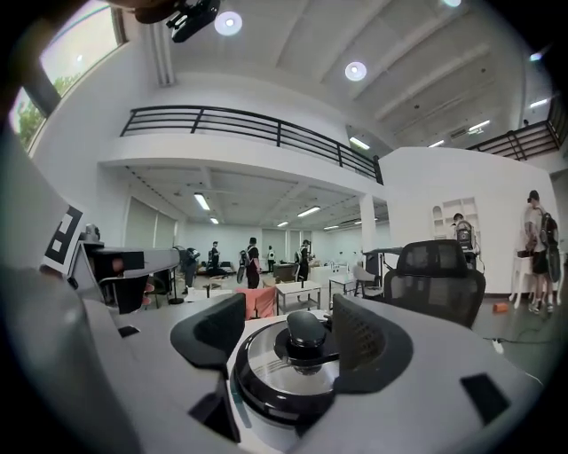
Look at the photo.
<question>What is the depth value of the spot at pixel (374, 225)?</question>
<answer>290cm</answer>
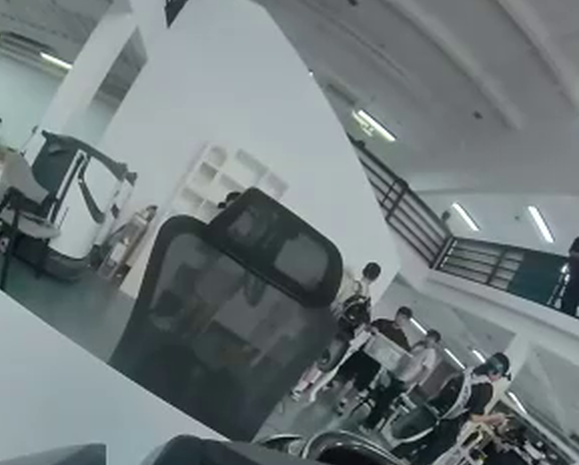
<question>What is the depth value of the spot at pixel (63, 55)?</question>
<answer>433cm</answer>
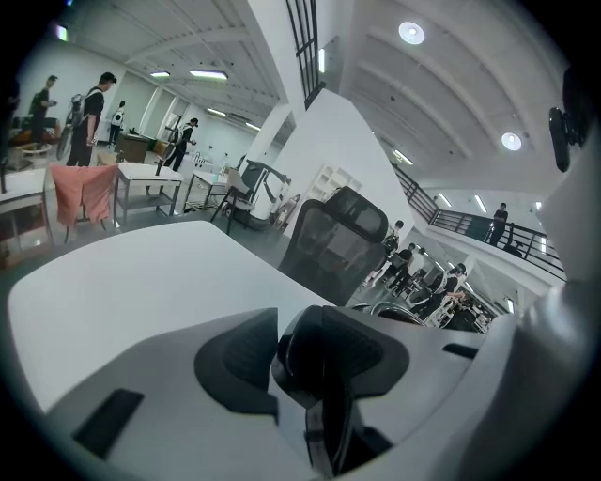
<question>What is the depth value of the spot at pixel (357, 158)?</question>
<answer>309cm</answer>
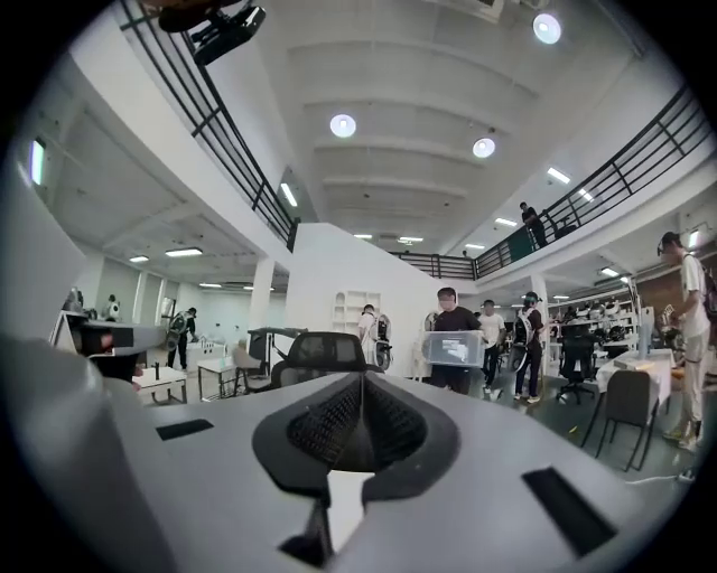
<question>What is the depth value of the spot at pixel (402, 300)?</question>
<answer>375cm</answer>
